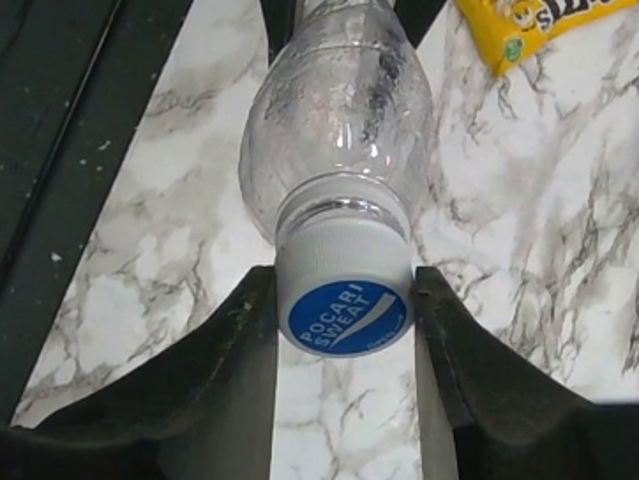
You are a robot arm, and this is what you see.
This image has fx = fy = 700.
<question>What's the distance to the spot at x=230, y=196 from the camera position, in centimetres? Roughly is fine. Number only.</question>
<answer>43</answer>
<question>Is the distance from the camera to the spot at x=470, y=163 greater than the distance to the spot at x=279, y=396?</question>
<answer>Yes.</answer>
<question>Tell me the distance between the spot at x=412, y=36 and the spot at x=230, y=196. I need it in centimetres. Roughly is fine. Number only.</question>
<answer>21</answer>
